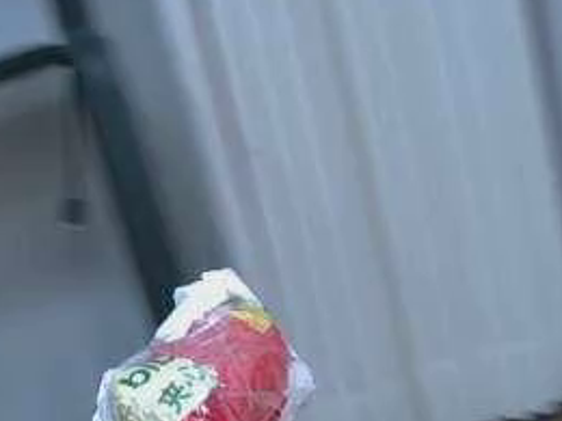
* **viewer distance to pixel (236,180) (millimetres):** 923
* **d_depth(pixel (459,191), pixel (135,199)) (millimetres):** 198
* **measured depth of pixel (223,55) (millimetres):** 894
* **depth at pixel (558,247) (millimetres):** 1017
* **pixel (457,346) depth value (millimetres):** 1007
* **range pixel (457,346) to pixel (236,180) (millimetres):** 325
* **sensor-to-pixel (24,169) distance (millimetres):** 1003
